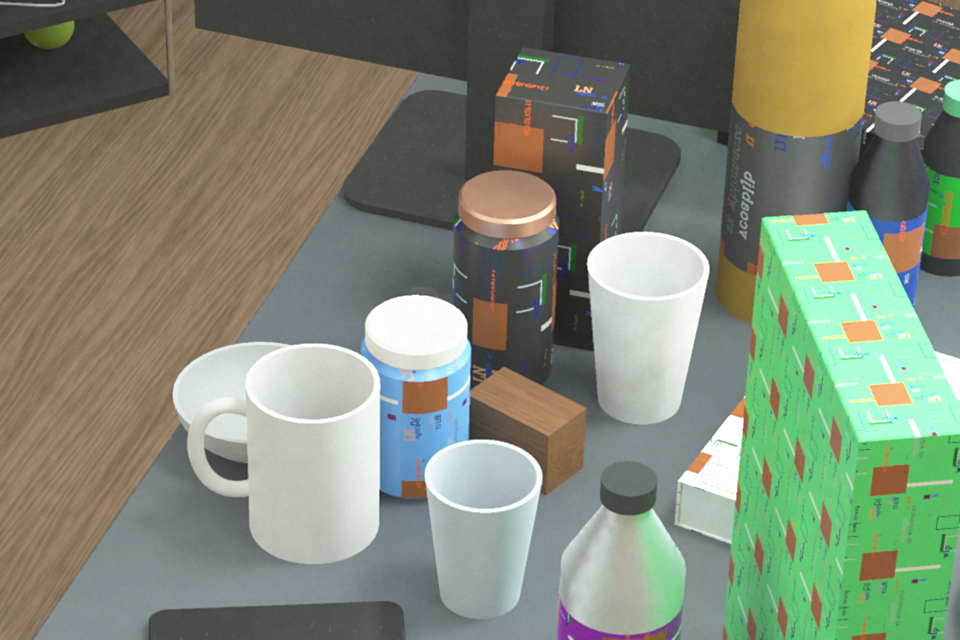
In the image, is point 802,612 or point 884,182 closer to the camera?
point 802,612

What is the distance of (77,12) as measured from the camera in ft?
11.63

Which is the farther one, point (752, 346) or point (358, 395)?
point (358, 395)

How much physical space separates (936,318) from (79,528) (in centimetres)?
121.6

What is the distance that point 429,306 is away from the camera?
1812 millimetres

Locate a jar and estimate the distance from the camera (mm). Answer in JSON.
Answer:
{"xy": [417, 386], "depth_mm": 1783}

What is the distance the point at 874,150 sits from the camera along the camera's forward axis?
192.3 centimetres

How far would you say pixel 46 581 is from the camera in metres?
2.90

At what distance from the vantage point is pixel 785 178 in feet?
6.34

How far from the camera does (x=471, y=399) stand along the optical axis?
1853 millimetres

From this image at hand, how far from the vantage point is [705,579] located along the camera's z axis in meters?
1.78

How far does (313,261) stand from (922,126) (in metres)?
0.45

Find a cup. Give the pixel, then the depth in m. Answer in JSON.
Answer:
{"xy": [482, 523], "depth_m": 1.695}

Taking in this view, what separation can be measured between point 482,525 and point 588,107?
318mm

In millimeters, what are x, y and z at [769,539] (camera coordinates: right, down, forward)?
(159, 120, 1603)

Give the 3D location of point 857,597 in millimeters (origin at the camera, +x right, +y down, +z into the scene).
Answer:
(189, 139, 1466)

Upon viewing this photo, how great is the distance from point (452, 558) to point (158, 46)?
215.0 cm

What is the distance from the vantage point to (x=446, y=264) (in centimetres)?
205.9
